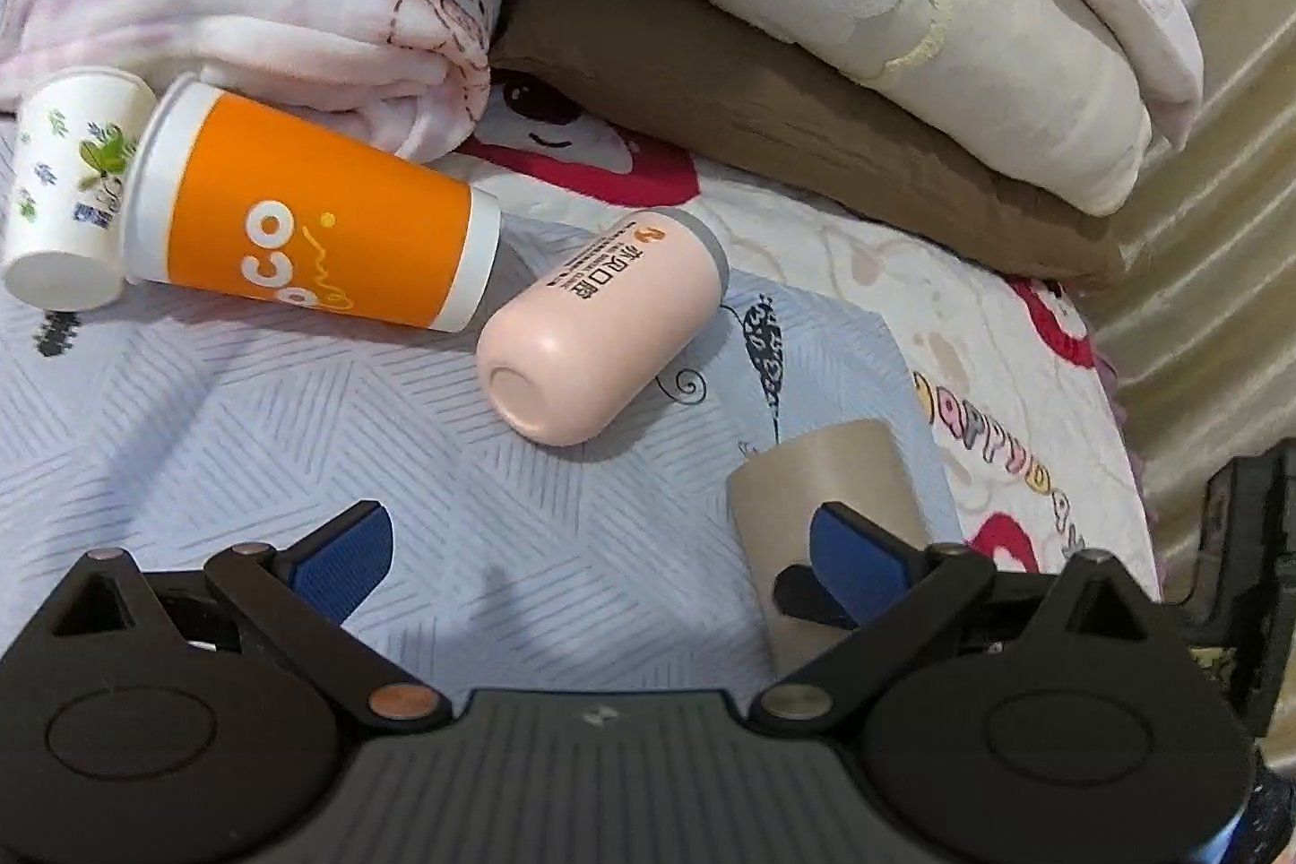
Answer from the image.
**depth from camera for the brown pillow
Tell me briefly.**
About 40.1 cm.

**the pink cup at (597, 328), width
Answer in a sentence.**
It measures about 5.7 cm.

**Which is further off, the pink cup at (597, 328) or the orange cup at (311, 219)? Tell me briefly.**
the pink cup

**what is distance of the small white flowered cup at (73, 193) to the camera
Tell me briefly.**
About 17.9 cm.

